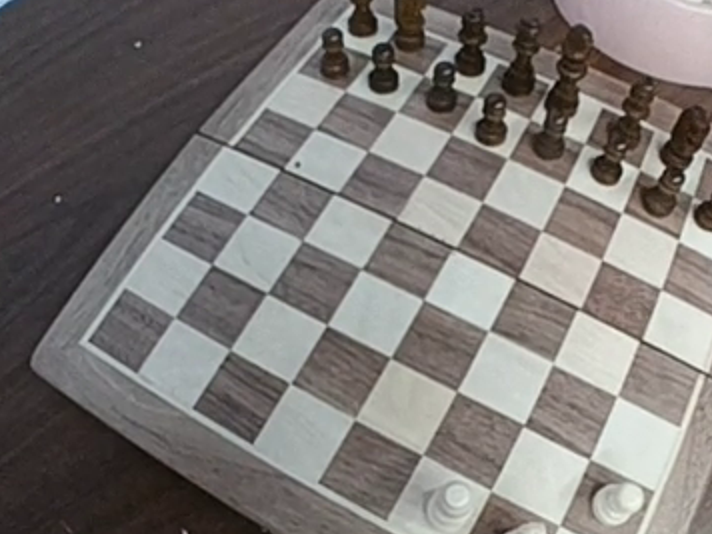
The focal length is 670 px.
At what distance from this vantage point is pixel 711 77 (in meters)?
0.366

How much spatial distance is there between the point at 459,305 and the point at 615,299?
0.231ft

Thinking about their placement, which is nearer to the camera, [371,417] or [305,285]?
[371,417]

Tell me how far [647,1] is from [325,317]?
26.2cm

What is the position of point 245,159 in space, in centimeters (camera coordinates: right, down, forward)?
(-5.5, -5.4, 32.8)

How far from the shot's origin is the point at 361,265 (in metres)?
0.297

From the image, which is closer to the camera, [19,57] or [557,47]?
[557,47]

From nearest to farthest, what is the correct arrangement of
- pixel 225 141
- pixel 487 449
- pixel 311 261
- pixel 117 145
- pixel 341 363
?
pixel 487 449, pixel 341 363, pixel 311 261, pixel 225 141, pixel 117 145

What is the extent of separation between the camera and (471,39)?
32.5 cm

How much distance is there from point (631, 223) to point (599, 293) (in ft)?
0.141

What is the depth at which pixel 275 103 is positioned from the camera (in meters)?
0.344

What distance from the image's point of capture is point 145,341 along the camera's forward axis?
0.286 meters

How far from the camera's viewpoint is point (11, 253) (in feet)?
1.122

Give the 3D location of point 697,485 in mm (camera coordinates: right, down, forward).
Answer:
(140, 88, 242)

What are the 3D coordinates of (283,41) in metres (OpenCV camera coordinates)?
(-0.041, -0.128, 0.368)

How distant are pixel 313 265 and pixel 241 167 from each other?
0.067 meters

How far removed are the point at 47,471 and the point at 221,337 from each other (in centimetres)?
10.9

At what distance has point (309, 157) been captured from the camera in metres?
0.327

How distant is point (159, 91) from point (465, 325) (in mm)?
238

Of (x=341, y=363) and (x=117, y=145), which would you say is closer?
(x=341, y=363)

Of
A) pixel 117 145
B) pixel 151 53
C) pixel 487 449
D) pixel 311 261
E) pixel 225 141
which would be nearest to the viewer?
pixel 487 449

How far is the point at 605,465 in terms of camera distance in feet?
0.818

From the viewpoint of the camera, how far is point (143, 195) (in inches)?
13.91
